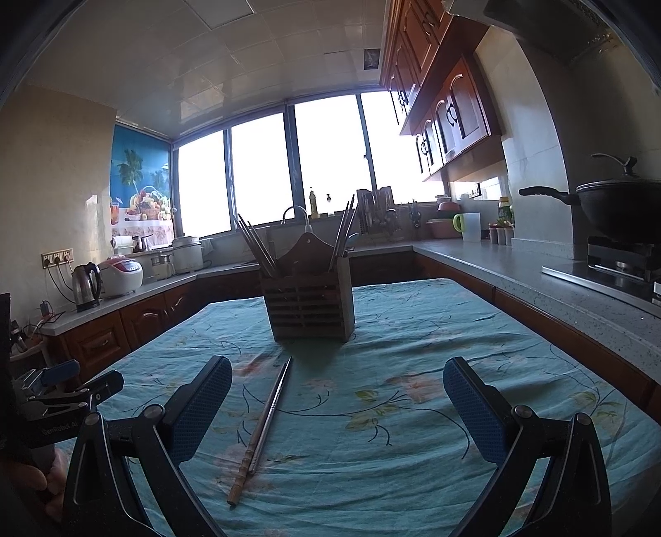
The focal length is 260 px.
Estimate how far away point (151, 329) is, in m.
1.09
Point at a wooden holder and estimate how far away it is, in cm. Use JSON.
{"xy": [310, 302], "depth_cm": 41.7}
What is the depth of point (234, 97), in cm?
168.0
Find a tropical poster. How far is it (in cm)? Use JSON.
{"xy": [141, 209], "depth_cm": 170.1}
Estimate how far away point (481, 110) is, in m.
0.72
